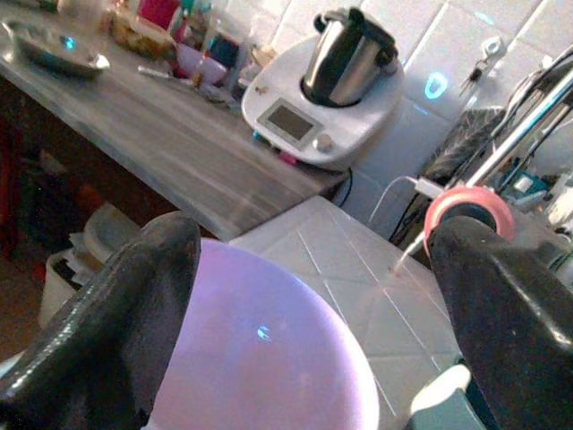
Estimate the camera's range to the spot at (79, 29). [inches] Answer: 31.2
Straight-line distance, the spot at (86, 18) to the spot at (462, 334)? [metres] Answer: 0.978
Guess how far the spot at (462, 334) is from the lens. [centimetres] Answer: 8.4
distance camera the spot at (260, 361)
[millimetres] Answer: 206
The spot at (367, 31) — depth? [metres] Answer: 0.691
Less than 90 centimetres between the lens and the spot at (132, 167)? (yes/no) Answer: Yes.
